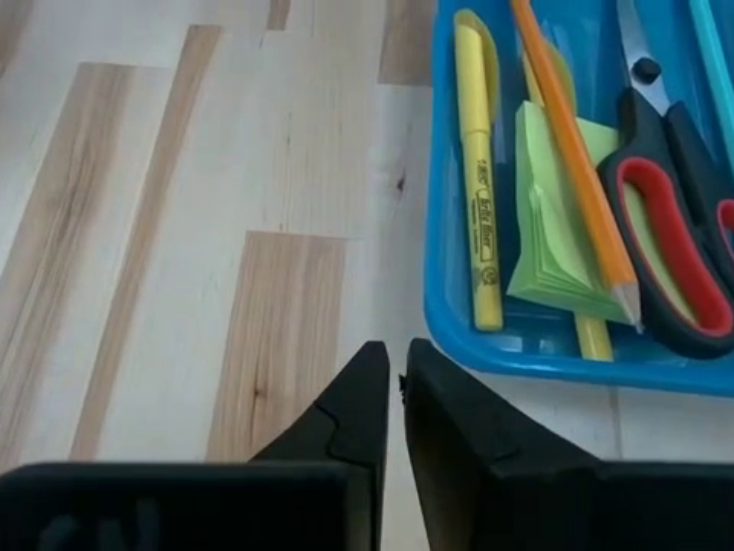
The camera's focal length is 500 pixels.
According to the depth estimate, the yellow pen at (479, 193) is 18 cm from the camera.
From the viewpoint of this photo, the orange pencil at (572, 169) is 16 cm away.
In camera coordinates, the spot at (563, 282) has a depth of 14 cm.
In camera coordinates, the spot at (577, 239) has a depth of 15 cm.
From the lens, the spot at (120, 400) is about 16 cm away.
